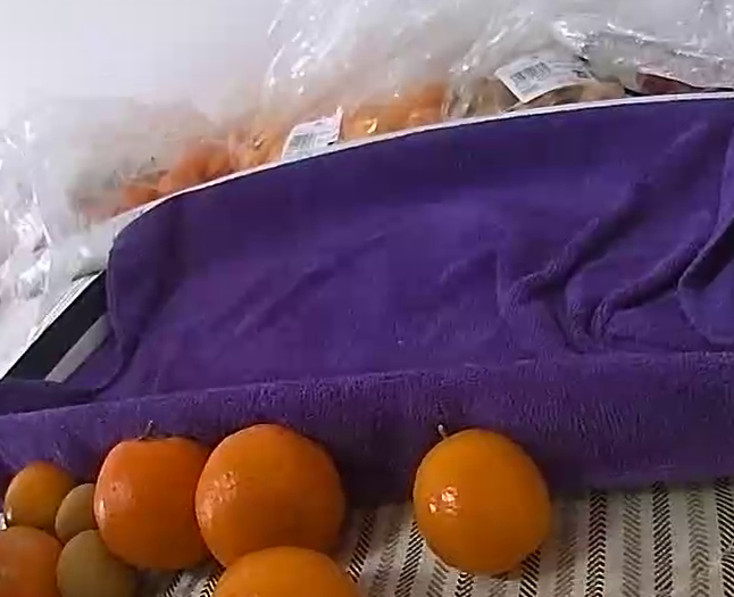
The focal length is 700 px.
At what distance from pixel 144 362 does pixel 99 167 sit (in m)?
0.235

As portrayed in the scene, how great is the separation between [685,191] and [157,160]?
15.87 inches

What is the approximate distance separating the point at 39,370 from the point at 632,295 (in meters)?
0.278

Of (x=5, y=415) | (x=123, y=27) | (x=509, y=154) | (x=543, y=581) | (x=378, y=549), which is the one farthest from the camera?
(x=123, y=27)

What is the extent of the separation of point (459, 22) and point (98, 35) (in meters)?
0.342

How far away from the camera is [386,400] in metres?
0.173

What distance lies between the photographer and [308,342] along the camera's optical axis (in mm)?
274

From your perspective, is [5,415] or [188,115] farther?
[188,115]

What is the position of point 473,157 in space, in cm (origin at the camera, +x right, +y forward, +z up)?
(4.9, 34.4, 7.1)

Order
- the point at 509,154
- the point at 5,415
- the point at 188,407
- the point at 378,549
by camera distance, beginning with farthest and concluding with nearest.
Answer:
1. the point at 509,154
2. the point at 5,415
3. the point at 188,407
4. the point at 378,549

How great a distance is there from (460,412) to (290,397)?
0.048m

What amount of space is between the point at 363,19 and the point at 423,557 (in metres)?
0.423

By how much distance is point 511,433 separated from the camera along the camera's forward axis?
160 millimetres

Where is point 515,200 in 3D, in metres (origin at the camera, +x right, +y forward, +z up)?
(0.064, 0.311, 0.045)

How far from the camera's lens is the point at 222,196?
0.413 metres

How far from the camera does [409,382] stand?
17.0 centimetres

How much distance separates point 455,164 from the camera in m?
0.348

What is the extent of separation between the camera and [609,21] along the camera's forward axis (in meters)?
0.366

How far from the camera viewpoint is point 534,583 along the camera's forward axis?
0.486ft

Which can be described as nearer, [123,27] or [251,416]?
[251,416]

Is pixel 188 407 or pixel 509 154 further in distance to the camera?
pixel 509 154

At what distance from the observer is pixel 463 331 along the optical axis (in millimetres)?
239

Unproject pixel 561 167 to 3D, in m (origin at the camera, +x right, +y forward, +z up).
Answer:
(0.087, 0.318, 0.063)
